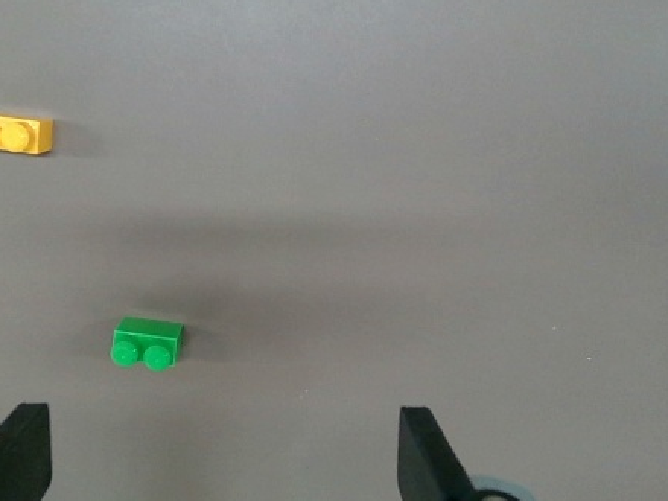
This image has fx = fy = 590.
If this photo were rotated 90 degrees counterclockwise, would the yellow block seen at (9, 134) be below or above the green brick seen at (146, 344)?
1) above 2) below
2) below
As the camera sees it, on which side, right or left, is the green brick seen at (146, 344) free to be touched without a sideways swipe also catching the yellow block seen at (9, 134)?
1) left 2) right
2) right
